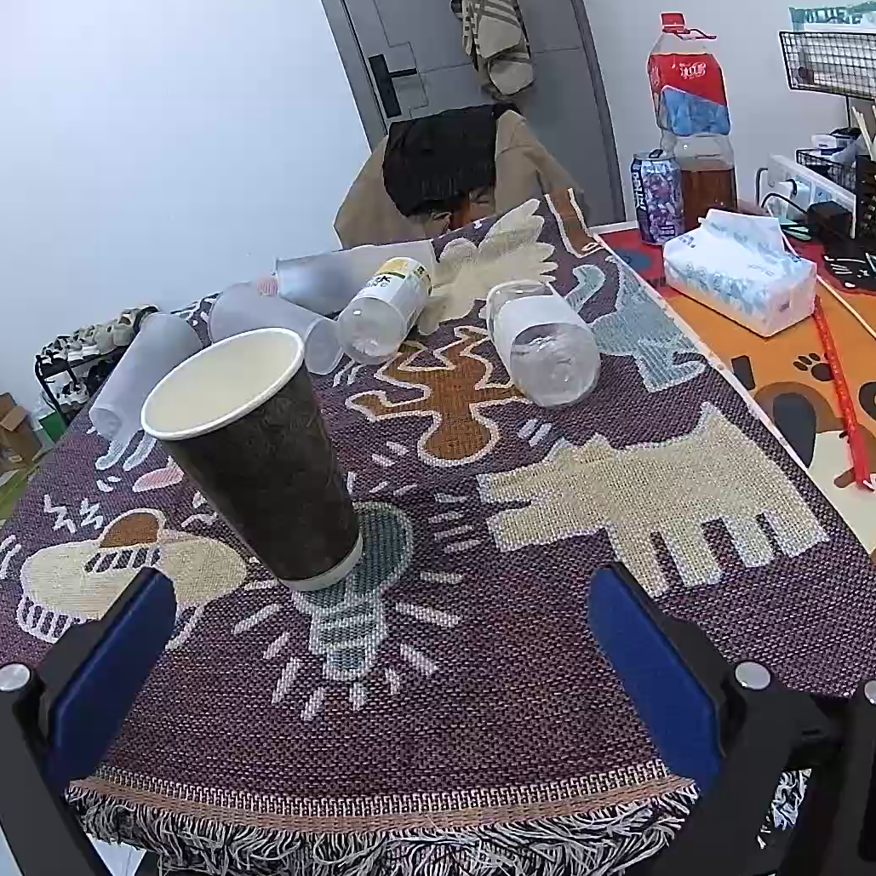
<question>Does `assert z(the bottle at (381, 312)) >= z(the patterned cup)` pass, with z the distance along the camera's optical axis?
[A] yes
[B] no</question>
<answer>[A]</answer>
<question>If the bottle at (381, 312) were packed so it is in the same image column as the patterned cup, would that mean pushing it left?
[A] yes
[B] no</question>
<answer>[A]</answer>
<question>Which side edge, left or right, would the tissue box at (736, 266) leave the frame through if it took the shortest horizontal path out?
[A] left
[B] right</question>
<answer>[B]</answer>
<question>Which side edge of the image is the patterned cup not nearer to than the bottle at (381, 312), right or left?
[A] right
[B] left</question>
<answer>[A]</answer>
